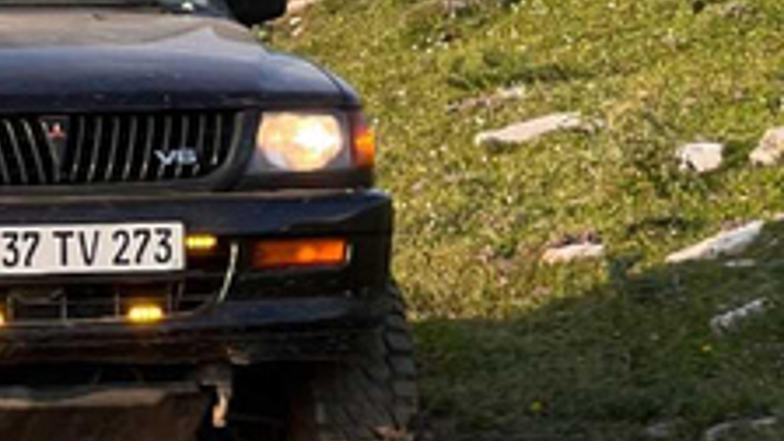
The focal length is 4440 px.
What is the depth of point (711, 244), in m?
16.052
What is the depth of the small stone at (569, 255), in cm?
1657.5
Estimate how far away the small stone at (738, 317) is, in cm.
1457.4
